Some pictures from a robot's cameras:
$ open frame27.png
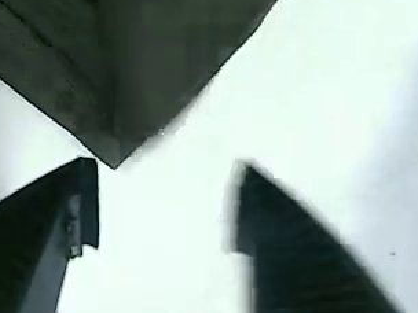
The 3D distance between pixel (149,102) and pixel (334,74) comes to 62mm.
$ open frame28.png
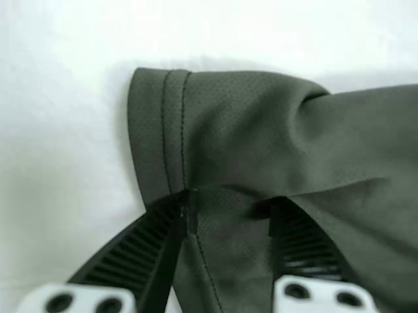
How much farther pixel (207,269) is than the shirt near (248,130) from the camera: 25mm.
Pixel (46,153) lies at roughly 122mm from the camera.
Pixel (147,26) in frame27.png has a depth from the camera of 191mm.
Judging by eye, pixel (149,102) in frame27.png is 201mm from the camera.
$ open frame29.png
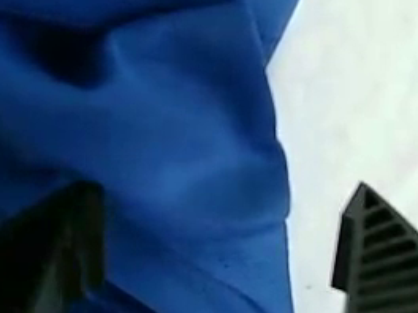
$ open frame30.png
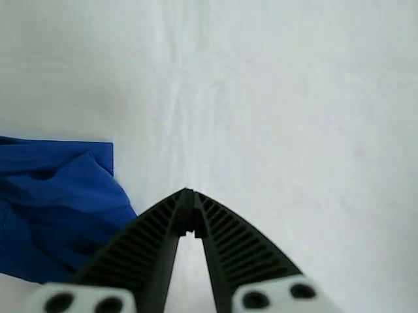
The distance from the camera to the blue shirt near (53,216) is 200mm.
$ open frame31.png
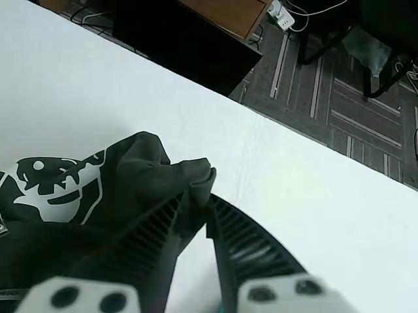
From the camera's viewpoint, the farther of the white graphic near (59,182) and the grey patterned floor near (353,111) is the grey patterned floor.
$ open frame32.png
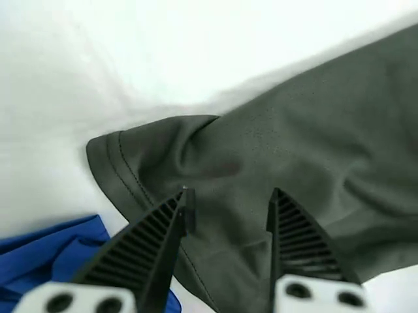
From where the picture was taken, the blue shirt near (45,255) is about 176mm away.
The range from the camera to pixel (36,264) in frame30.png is 205mm.
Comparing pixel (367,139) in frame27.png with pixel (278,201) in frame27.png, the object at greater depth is pixel (367,139) in frame27.png.
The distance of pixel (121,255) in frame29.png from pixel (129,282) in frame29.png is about 6mm.
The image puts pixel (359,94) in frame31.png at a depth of 1609mm.
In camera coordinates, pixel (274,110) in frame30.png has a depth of 193mm.
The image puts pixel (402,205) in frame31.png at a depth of 459mm.
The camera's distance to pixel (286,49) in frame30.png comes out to 186mm.
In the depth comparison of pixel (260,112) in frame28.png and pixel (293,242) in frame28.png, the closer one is pixel (293,242) in frame28.png.
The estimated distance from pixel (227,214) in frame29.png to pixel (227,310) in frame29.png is 24mm.
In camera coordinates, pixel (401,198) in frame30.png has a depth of 196mm.
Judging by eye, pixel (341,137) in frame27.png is 220mm from the camera.
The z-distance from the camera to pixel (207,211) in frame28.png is 135mm.
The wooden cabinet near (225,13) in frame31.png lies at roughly 1108mm from the camera.
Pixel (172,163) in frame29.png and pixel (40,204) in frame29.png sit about 23mm from each other.
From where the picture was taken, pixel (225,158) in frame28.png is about 122mm away.
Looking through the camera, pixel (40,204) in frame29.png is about 119mm away.
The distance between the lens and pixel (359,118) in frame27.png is 219mm.
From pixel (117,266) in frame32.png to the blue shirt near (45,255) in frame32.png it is 117mm.
